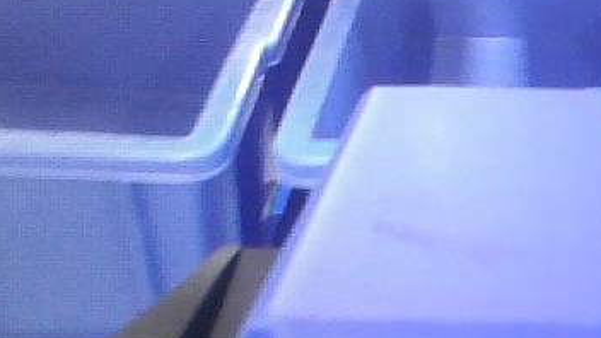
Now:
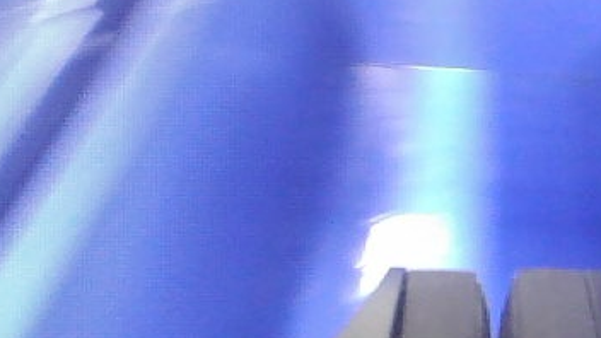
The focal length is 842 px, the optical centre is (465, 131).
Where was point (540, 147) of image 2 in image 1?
[562, 80]
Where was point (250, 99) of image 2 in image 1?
[387, 29]
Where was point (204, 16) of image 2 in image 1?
out of view
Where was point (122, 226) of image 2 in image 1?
[355, 54]
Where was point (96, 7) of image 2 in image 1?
out of view
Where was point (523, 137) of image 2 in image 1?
[550, 75]
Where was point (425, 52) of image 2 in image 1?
[480, 27]
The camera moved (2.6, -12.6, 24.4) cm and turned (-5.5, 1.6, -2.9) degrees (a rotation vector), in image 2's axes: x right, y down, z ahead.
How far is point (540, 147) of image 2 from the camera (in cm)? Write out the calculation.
Same point in image 1: (562, 80)
Lens distortion: small
Corrected for the turn = (562, 80) rotated by (5.5, -1.6, 2.9) degrees = (544, 3)
Parallax in y = 3 − 147 = -144 px
Pixels from centre = 3 − 131 = -128 px
Depth = (focal length × move down − pixels from centre × move ahead) ÷ parallax = (842 × (-12.6) − (-128) × 24.4) ÷ (-144) = (-10609.2 − (-3123.2)) ÷ (-144) = -7486 ÷ (-144) = 52.0 cm
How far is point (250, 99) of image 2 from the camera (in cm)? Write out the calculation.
Same point in image 1: (387, 29)
Lens distortion: small
Corrected for the turn = (387, 29) rotated by (5.5, -1.6, 2.9) degrees = (369, -59)
Parallax in y = -59 − 99 = -158 px
Pixels from centre = -59 − 131 = -190 px
Depth = (focal length × move down − pixels from centre × move ahead) ÷ parallax = (842 × (-12.6) − (-190) × 24.4) ÷ (-158) = (-10609.2 − (-4636)) ÷ (-158) = -5973.2 ÷ (-158) = 37.8 cm
